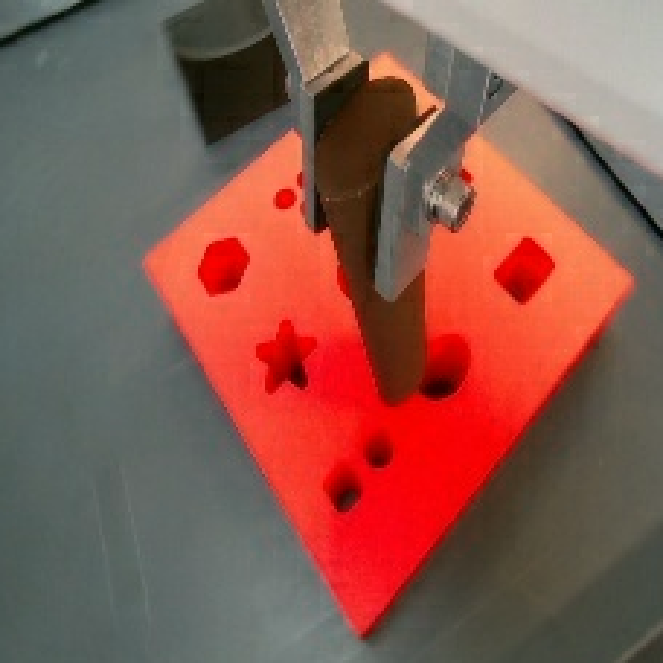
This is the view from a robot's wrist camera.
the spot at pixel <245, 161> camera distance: 0.41 m
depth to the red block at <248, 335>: 0.29 m
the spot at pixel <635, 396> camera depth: 0.30 m
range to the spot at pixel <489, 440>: 0.25 m
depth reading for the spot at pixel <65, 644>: 0.28 m
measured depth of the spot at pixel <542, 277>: 0.30 m
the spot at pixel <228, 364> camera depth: 0.28 m
